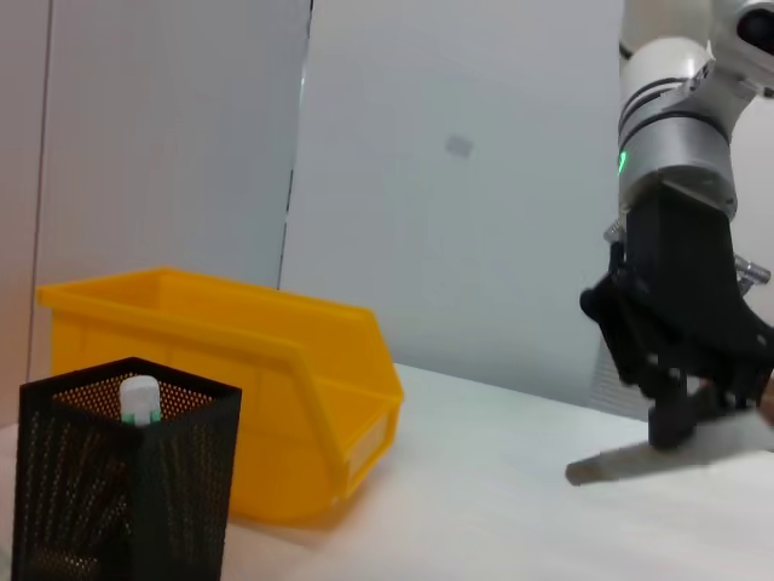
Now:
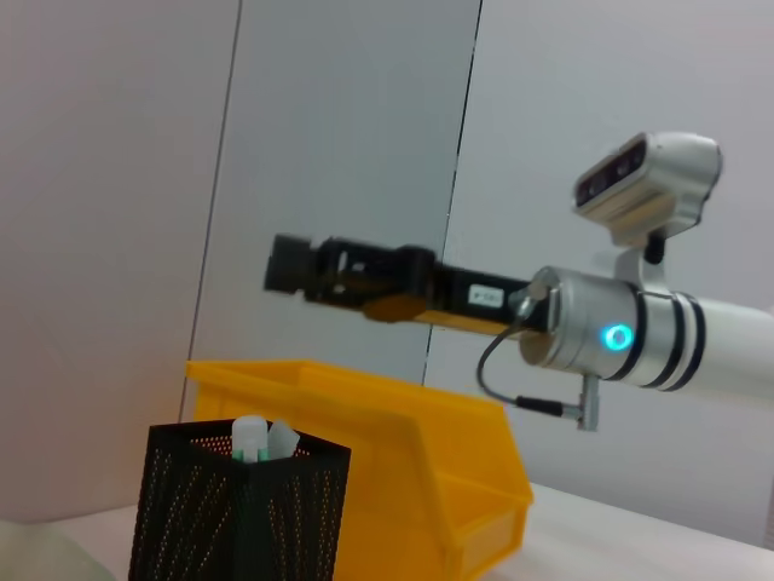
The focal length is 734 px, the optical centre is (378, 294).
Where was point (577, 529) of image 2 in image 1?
[435, 407]
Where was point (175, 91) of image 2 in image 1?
out of view
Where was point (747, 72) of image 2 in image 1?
out of view
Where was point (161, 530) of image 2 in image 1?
[45, 493]
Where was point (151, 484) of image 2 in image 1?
[28, 447]
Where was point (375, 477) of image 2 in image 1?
[259, 401]
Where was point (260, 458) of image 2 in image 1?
[153, 419]
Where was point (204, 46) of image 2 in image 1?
out of view
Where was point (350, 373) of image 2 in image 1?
[215, 282]
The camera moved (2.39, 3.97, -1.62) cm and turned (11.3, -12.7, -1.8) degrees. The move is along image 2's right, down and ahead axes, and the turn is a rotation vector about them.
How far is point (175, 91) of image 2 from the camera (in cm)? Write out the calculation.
Match in image 1: out of view, so can't triangulate
Depth by eye ~ 54.8 cm
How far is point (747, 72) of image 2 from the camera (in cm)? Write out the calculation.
Match in image 1: out of view, so can't triangulate
Depth by eye ~ 80.7 cm
